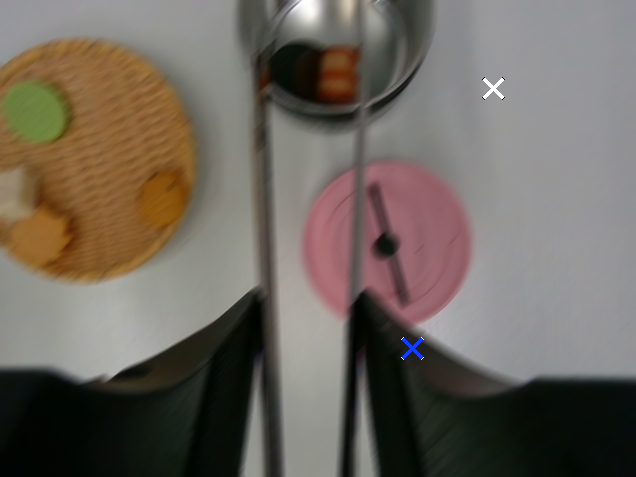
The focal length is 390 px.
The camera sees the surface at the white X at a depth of 29 centimetres.
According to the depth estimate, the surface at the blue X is 9 centimetres from the camera.
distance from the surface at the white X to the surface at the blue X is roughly 26 centimetres
